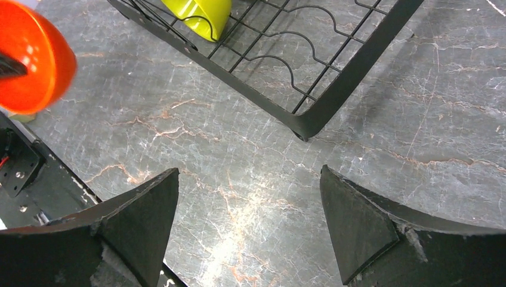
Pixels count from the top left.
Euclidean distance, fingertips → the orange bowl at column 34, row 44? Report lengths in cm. Roughly 30.8 cm
